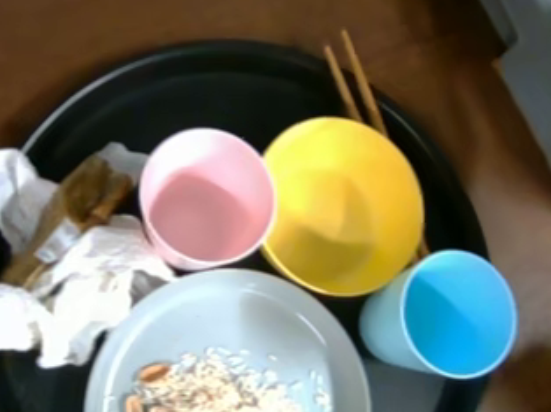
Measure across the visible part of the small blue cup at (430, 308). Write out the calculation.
Physical size ≈ 9.1 cm
Endpoints: (370, 295), (516, 327)
Apparent size = √((516 − 370)² + (327 − 295)²) = 149 px
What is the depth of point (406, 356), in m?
0.356
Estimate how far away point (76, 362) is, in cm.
34.7
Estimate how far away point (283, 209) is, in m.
0.415
